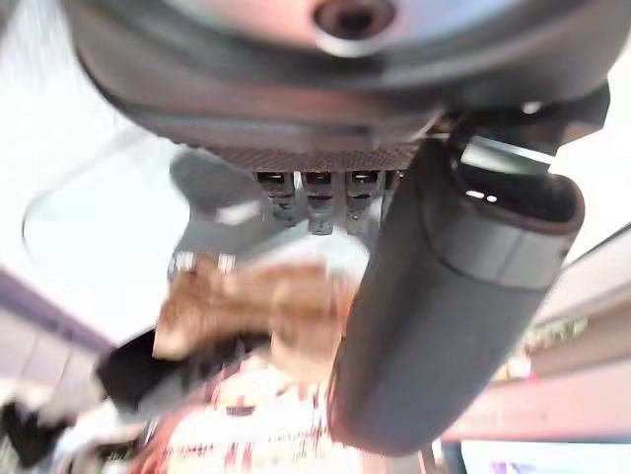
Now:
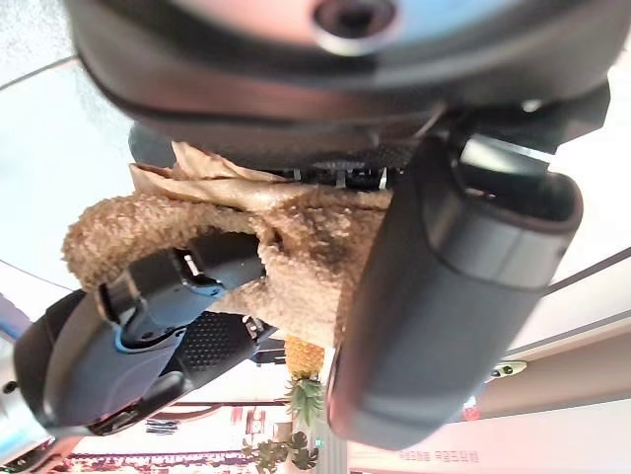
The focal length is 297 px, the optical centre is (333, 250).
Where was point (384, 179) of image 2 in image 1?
hidden
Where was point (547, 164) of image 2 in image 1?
on the gripper
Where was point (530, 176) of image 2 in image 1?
on the gripper
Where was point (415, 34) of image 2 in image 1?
on the gripper
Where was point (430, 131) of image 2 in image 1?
on the gripper
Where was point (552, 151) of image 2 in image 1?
on the gripper
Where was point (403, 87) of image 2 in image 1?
on the gripper
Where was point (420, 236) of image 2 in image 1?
on the gripper
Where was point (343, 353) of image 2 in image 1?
on the gripper
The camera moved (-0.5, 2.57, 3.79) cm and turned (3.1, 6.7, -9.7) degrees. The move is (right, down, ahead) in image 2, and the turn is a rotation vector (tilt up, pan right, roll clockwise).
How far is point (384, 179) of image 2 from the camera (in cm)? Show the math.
Same point in image 1: hidden, so can't triangulate
Depth by eye ≈ 12.2 cm
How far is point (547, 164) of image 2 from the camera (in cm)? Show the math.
Same point in image 1: it moves with the camera, so can't triangulate
Depth by eye ≈ 6.0 cm
